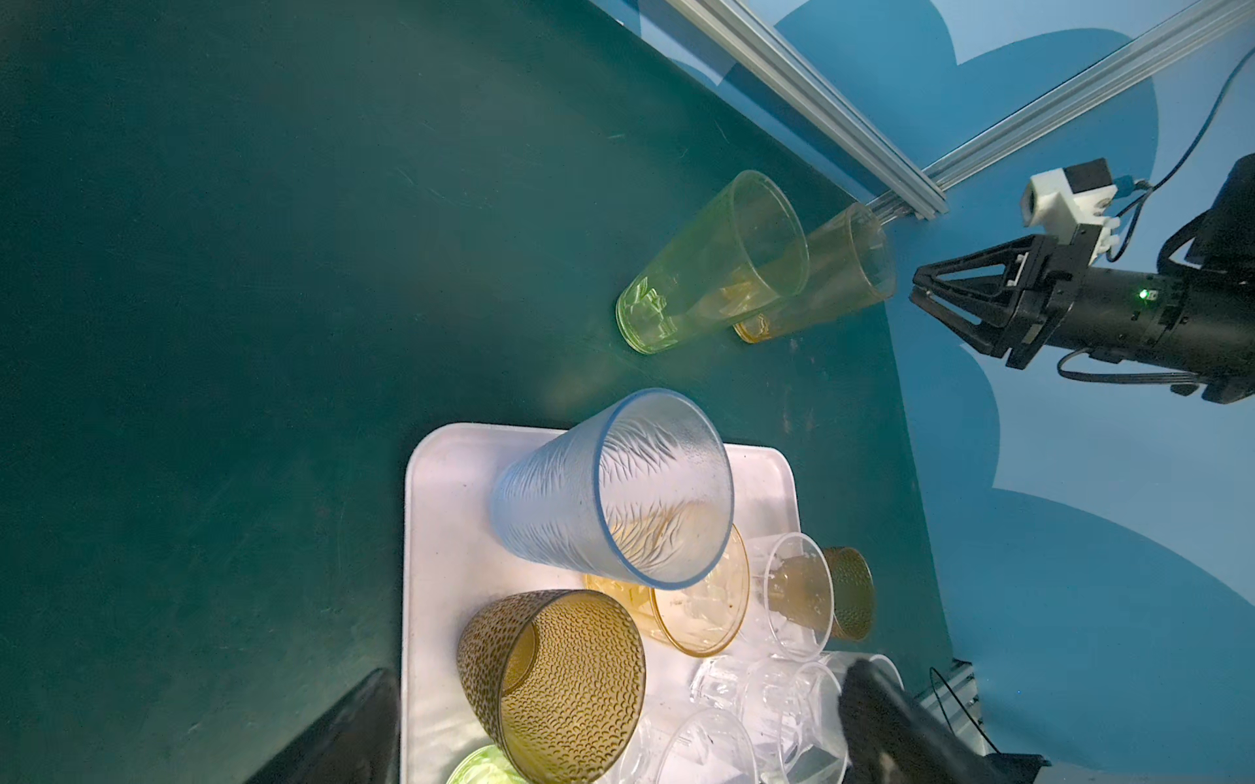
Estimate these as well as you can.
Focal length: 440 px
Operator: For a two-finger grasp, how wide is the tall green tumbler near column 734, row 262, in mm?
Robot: Around 73 mm, I'd say.
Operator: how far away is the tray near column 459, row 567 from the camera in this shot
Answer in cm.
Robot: I'd say 26.6 cm.
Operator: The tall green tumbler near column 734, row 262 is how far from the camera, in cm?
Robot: That's 27.4 cm.
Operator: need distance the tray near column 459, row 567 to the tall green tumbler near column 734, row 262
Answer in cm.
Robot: Around 24.3 cm, point to point.
